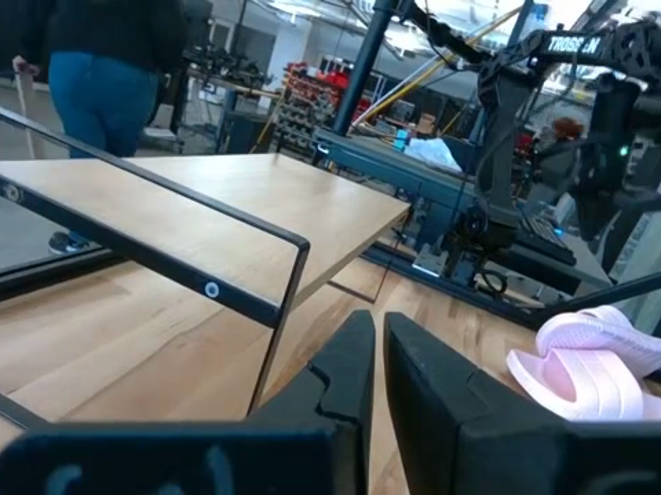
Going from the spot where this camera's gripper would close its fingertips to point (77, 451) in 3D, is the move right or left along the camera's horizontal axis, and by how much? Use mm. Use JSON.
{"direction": "left", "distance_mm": 31}

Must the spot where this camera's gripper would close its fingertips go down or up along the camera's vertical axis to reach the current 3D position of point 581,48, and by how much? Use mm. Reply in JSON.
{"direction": "up", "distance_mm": 293}

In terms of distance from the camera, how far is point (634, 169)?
1.733 feet

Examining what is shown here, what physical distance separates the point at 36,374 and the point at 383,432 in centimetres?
25.9

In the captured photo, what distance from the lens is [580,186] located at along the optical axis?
556 millimetres

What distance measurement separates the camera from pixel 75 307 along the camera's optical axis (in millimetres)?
396

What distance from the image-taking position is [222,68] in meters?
3.28

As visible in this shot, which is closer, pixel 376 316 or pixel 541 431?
pixel 541 431

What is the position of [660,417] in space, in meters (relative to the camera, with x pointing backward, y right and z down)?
(-0.510, 0.389, 0.201)

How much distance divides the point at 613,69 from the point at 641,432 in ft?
2.14

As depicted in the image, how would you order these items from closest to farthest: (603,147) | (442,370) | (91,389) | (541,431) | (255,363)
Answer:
(541,431)
(442,370)
(91,389)
(255,363)
(603,147)

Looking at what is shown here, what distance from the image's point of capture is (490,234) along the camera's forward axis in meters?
0.69

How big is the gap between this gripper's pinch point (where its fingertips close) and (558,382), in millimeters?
498

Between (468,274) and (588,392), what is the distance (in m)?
0.28

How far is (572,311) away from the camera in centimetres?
69.8

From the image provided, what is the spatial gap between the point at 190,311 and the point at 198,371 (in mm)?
93

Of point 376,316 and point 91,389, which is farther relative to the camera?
point 376,316

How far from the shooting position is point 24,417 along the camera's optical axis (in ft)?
0.91

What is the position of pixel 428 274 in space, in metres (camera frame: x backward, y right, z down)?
(-0.737, 0.164, 0.045)

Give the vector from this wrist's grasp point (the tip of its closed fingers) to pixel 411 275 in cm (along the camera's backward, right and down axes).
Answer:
(-63.0, 12.2, 2.7)

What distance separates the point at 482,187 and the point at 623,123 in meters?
0.21

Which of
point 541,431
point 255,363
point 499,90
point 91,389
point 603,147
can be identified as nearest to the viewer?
point 541,431

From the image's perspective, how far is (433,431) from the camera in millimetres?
65

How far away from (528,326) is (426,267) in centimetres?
18.4

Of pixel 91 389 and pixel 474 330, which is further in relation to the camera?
pixel 474 330

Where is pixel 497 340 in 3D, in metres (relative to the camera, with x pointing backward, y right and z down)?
(-0.602, 0.229, 0.127)

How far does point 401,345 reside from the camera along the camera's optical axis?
0.272 ft
